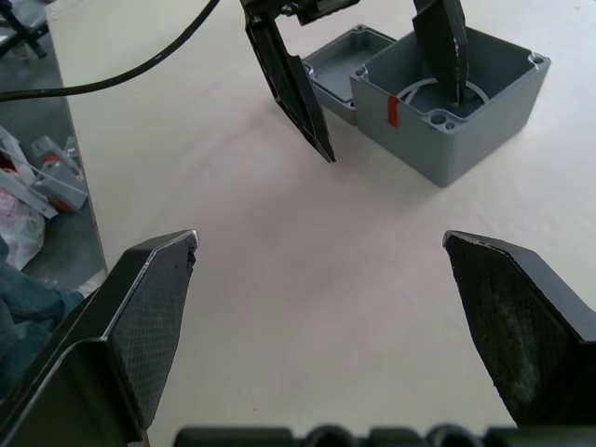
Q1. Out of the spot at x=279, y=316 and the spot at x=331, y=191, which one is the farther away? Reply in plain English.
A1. the spot at x=331, y=191

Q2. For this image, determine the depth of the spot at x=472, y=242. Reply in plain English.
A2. I'd say 91 mm.

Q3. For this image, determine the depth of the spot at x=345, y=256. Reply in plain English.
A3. Maybe 196 mm.

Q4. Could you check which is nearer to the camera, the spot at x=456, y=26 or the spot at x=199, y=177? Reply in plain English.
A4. That would be the spot at x=456, y=26.

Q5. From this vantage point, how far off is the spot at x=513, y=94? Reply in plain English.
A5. Looks like 183 mm.

